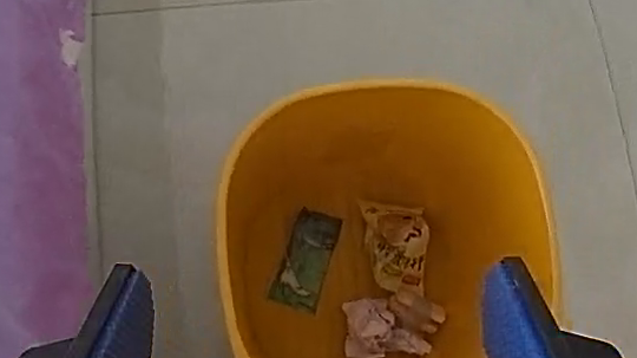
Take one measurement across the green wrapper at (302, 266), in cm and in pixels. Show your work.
True span: about 8.8 cm
Edge pixels: (289, 306), (320, 213)
Apparent span = sqrt((320 - 289)^2 + (306 - 213)^2) = 98 px
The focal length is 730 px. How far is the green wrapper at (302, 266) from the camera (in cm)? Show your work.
Distance = focal length * true span / apparent span = 730 * 8.8 / 98 = 65.6 cm
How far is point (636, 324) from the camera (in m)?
0.789
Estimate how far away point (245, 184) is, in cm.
49.1
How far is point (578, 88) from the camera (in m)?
0.886
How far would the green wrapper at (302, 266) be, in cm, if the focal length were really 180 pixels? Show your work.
Distance = focal length * true span / apparent span = 180 * 8.8 / 98 = 16.2 cm
